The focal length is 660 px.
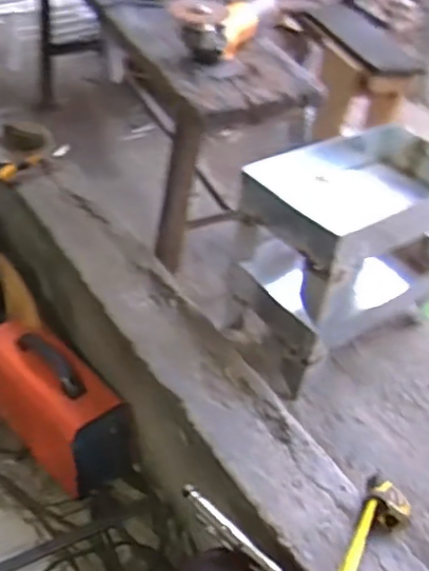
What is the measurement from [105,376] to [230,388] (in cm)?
32.7

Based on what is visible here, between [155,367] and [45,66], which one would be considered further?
[45,66]

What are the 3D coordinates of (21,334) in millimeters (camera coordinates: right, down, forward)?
(-354, 91, 1223)

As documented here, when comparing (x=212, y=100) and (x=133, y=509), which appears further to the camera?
(x=133, y=509)

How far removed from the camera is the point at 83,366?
1248mm

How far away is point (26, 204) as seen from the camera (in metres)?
1.309

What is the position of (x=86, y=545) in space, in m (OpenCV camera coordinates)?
(-0.231, 0.470, 1.164)

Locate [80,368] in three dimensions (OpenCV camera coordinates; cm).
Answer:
(-25.0, 15.6, 123.7)

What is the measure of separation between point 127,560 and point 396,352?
0.630 m

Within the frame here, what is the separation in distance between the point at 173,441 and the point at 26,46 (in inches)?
51.79

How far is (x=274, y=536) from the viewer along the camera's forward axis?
846mm

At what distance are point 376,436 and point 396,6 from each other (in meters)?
1.704

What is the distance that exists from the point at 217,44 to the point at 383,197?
37.8cm

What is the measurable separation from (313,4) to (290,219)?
86.6cm

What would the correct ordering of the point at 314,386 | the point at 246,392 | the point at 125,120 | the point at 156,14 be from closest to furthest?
the point at 246,392 → the point at 314,386 → the point at 156,14 → the point at 125,120

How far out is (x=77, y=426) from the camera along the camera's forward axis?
1.153 meters

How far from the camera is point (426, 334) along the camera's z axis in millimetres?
1286

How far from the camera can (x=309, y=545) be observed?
833 millimetres

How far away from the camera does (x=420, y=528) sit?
0.974m

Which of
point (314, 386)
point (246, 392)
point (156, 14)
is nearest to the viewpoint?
point (246, 392)

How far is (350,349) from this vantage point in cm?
122.6

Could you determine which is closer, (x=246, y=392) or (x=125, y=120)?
(x=246, y=392)

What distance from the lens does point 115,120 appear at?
1690 mm
